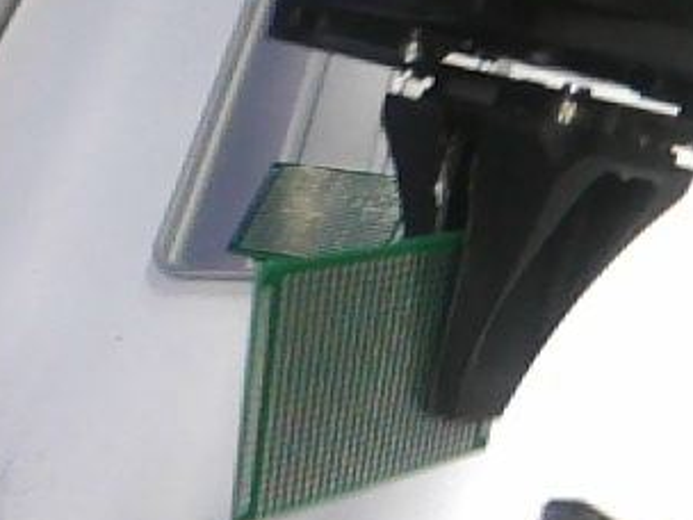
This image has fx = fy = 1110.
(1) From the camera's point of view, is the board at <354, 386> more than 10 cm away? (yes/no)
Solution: Yes.
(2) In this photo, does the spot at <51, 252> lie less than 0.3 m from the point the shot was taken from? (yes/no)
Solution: No.
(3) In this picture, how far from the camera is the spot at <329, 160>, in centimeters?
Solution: Close to 55 cm.
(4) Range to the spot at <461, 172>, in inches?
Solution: 9 in from the camera.
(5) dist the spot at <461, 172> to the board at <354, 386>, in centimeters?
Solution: I'd say 5 cm.
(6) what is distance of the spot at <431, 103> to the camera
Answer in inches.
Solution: 9 in.
